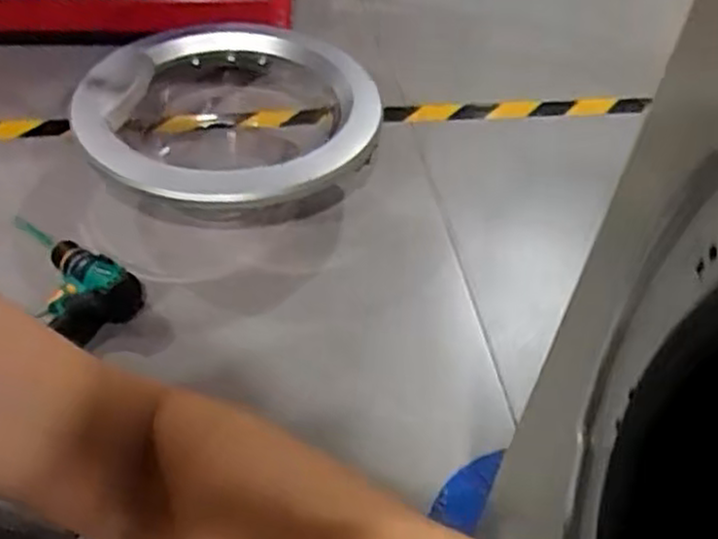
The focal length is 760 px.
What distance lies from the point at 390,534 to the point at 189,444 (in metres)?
0.10

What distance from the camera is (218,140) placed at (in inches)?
47.96

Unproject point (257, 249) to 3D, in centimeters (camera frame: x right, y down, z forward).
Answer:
(-14.2, -2.8, 105.9)

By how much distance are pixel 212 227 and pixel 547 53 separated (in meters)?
0.73

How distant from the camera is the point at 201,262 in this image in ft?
3.36

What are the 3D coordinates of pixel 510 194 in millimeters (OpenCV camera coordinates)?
(244, -121, 1255)

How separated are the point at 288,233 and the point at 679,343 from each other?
31.16 inches

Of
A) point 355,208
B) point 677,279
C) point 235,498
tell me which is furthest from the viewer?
point 355,208

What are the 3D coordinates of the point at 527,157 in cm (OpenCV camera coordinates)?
(28.3, -19.0, 131.8)

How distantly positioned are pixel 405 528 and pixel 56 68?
1.29 metres

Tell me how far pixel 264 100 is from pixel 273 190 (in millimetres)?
384

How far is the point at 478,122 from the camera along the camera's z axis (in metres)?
1.30

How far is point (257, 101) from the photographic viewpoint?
4.268 ft

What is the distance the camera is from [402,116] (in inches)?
51.28

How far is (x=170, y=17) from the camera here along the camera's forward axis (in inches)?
52.09

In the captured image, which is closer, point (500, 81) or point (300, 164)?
point (300, 164)

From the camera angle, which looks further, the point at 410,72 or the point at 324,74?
the point at 410,72

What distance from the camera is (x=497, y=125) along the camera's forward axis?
1.30 m

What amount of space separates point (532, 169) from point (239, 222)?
53.1cm

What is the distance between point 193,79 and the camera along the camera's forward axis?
131.8cm

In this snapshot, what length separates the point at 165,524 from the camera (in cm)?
30.2

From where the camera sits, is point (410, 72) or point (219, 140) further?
point (410, 72)

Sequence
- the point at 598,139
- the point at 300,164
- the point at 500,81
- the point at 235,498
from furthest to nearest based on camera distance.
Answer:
the point at 500,81
the point at 598,139
the point at 300,164
the point at 235,498
